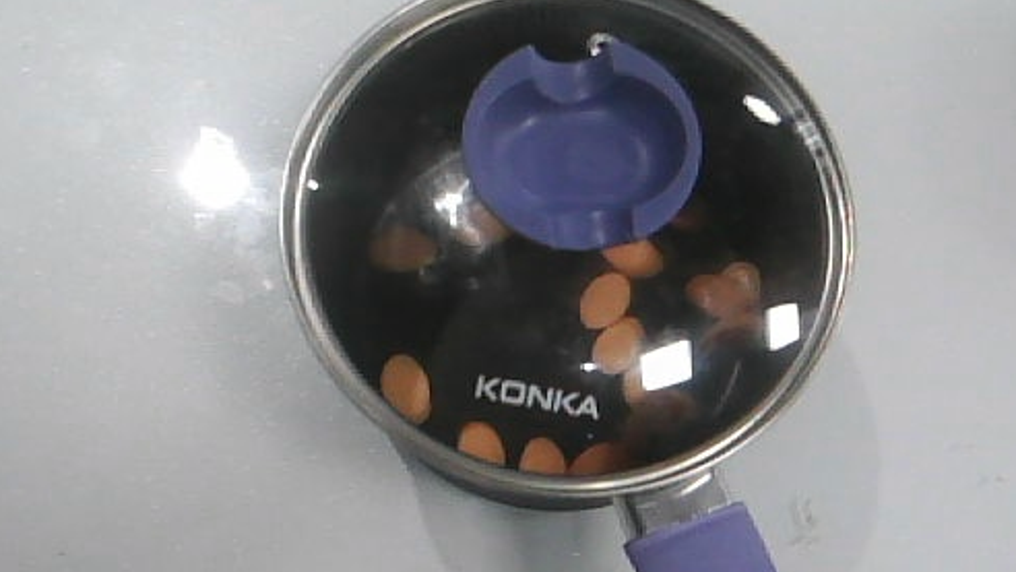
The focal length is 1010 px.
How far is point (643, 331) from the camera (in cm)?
38.4
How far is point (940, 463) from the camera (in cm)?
38.9
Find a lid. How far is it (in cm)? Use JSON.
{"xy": [550, 374], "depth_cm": 37.8}
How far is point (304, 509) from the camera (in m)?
0.38
